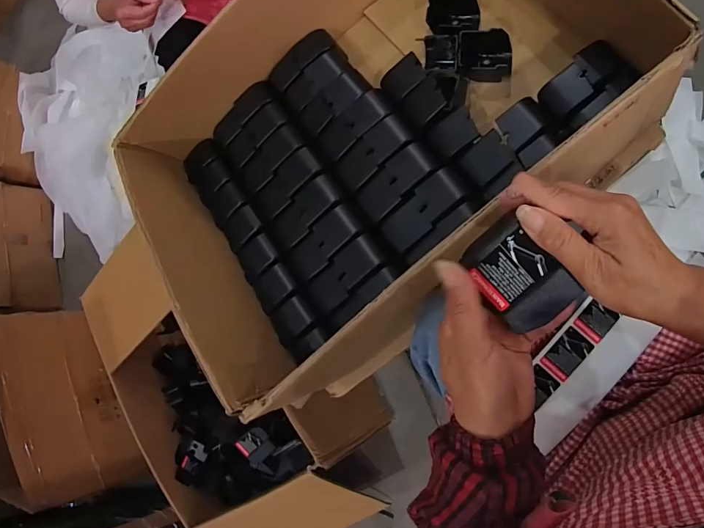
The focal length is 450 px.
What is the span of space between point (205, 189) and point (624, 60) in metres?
0.70

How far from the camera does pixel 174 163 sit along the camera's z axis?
77.2 cm

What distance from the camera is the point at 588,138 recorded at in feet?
1.24

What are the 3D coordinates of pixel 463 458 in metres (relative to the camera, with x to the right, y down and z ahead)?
(0.068, 0.129, 0.271)

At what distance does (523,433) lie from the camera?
0.28m

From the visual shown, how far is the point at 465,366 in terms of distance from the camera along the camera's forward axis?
0.27 metres

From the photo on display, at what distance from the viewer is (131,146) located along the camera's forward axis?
0.68 m

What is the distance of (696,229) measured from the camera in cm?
66.9

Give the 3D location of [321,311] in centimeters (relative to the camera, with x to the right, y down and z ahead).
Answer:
(-4.5, 6.8, 65.1)

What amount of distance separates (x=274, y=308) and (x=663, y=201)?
72.4 centimetres

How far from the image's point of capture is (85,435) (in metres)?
1.03

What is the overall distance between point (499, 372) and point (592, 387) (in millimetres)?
208

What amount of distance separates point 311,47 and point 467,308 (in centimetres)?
60.1

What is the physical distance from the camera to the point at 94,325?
1.03 m

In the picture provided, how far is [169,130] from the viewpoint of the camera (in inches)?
27.69

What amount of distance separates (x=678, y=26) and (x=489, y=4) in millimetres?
361

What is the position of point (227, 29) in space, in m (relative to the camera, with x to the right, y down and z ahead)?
(-0.202, -0.344, 0.598)
